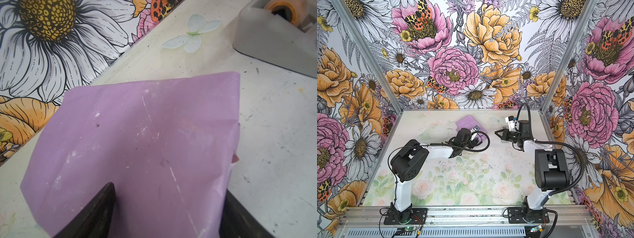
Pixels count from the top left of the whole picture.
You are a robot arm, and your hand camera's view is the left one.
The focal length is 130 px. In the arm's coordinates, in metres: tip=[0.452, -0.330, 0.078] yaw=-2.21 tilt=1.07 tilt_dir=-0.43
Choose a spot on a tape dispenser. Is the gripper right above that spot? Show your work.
Tape dispenser: pixel (277, 47)
Where the gripper would land: (163, 192)
Gap right in the image ≈ 0.133 m
Gap up in the image ≈ 0.141 m
Image right, in the arm's axes = (cos(yaw), sin(yaw)) = (cos(-2.21), sin(-2.21)) = (-0.597, -0.803)
Image up, in the arm's axes = (-sin(yaw), cos(yaw)) = (0.803, -0.597)
Move = gap right × image right + gap up × image up = 0.133 × (-0.597, -0.803) + 0.141 × (0.803, -0.597) = (0.034, -0.191) m
Target = tip + move = (0.452, -0.330) + (0.034, -0.191) = (0.486, -0.521) m
Length of the move = √(0.034² + (-0.191)²) = 0.194 m
Lined up (within 0.02 m)? 0.194 ≥ 0.02, so no
